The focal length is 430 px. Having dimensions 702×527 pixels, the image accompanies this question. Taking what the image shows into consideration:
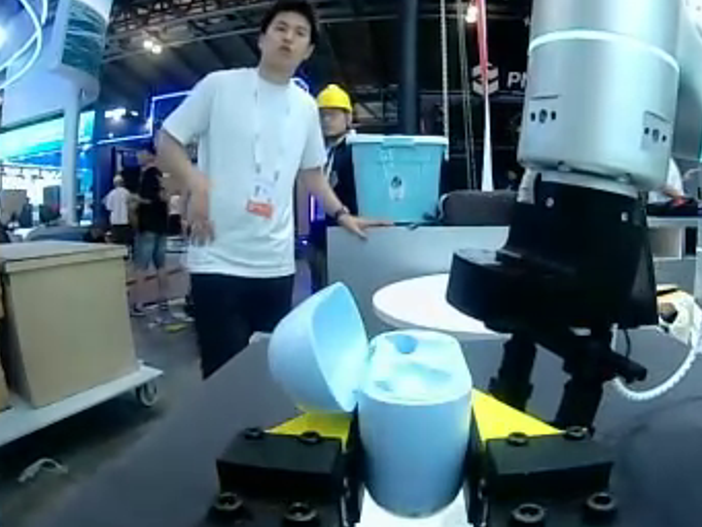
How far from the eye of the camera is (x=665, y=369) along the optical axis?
17.01 inches

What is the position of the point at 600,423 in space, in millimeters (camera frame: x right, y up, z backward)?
(235, -162, -351)

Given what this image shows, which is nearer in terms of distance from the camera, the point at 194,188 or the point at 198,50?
the point at 194,188

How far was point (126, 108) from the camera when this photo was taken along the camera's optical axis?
5.925 meters

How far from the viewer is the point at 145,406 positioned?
1.832 meters

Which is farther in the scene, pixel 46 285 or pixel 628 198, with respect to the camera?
pixel 46 285

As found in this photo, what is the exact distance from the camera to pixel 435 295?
1105 mm

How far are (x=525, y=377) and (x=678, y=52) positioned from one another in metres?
0.249

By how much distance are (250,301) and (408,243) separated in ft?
1.851

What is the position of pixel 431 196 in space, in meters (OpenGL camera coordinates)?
(0.288, 0.241, -1.533)

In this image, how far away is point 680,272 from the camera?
6.578ft

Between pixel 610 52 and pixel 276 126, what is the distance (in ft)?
3.691

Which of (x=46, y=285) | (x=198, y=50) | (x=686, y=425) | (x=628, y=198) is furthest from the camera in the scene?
(x=198, y=50)

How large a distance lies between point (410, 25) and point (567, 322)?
122.48 inches

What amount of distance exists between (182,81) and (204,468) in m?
6.779

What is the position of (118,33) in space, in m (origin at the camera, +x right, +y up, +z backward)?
(-3.679, 3.321, -5.225)

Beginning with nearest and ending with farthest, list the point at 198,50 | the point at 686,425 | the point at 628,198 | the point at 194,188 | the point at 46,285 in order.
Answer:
1. the point at 628,198
2. the point at 686,425
3. the point at 194,188
4. the point at 46,285
5. the point at 198,50

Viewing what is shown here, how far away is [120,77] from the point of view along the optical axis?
582.3 centimetres

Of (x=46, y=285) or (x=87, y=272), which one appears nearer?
(x=46, y=285)

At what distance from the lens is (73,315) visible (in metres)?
1.426

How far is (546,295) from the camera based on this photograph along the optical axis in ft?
0.683

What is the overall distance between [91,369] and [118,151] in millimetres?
5246

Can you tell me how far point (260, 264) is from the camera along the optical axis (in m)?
1.236
